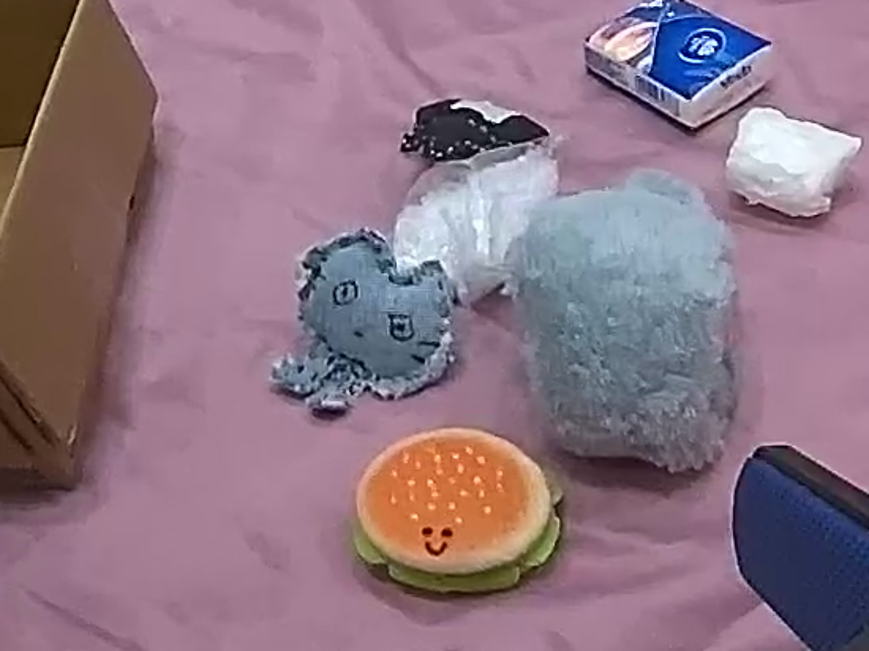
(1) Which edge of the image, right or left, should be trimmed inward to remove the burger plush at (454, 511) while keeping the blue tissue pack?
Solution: Left.
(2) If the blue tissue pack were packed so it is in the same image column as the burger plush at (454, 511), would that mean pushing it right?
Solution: No.
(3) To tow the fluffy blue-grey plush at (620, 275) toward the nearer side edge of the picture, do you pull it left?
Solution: No.
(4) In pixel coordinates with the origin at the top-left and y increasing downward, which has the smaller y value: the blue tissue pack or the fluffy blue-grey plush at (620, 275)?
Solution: The blue tissue pack.
